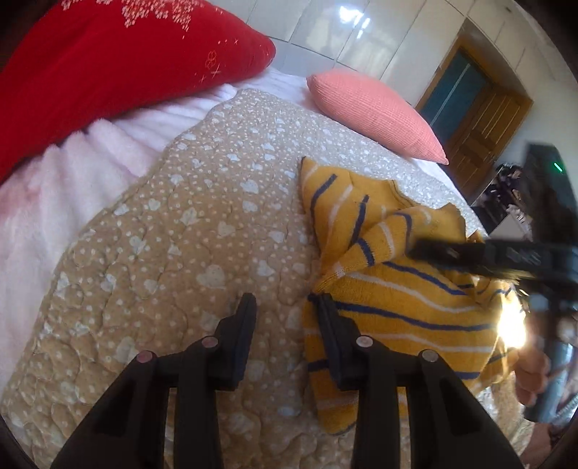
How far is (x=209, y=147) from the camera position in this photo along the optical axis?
0.669ft

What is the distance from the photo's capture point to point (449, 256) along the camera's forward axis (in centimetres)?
14.1

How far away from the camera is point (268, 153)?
24.6 cm

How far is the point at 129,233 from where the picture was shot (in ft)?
0.372

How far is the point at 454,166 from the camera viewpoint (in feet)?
7.226

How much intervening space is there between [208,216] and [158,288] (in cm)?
6.5

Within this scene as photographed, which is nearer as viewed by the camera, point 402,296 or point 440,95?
point 402,296

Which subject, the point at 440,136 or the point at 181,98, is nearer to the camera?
the point at 181,98

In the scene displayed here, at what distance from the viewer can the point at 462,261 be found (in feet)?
0.430

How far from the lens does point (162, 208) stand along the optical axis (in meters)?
0.136

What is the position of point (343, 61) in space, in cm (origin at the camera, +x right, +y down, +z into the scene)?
(49.4, -157.0, 142.5)

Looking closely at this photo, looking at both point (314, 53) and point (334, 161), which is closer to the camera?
point (334, 161)

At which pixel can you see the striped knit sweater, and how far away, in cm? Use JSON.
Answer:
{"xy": [405, 310], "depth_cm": 12.9}

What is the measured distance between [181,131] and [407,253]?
10.45 inches

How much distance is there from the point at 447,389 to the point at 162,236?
0.162m

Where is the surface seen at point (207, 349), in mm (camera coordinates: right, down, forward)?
(-30, 41, 72)

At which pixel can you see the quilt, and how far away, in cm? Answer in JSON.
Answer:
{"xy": [173, 231], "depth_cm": 13.0}

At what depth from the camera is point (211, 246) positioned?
0.136 m

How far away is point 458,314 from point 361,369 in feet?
0.471
